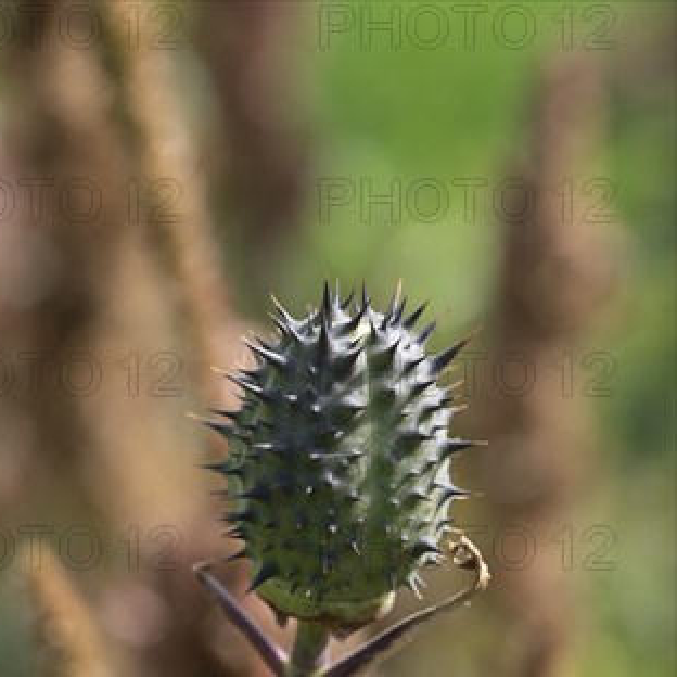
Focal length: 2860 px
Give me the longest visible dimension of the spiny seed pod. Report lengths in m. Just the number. 0.048
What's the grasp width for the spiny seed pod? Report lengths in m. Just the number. 0.031
